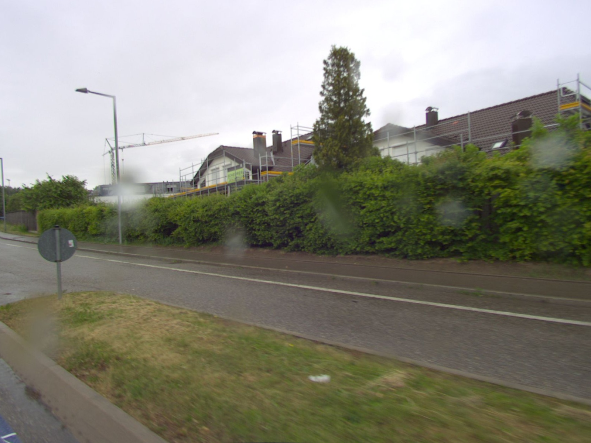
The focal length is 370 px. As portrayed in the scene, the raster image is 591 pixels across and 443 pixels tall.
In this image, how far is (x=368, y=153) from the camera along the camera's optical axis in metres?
13.8

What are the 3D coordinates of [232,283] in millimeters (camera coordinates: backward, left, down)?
(-14668, 2526, 2409)

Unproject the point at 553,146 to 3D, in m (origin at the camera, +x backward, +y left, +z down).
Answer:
(-10.01, -6.65, -1.88)

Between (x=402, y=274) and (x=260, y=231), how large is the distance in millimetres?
6976

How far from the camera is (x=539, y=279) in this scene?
824 centimetres

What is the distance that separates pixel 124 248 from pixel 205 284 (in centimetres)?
630

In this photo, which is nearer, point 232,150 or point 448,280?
point 448,280

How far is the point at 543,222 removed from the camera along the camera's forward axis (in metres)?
8.65

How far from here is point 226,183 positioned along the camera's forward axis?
2882 cm

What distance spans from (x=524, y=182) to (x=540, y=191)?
19.3 inches

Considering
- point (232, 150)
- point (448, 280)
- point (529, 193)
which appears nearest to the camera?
point (529, 193)

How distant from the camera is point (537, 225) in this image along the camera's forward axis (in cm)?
872

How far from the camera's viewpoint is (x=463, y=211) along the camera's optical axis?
958 centimetres

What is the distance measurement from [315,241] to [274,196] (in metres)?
2.37

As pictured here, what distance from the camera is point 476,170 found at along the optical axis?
1005cm

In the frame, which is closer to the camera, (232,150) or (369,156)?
(369,156)

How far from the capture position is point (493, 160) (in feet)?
35.6

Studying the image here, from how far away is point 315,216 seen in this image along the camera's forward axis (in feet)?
41.2

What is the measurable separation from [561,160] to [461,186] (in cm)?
206

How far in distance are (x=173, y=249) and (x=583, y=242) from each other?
1475 cm

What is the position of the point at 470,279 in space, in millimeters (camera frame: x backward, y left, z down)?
(-9280, -4237, 1367)

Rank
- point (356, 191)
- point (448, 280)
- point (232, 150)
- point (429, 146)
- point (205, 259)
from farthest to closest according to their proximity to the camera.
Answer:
point (232, 150)
point (429, 146)
point (205, 259)
point (356, 191)
point (448, 280)
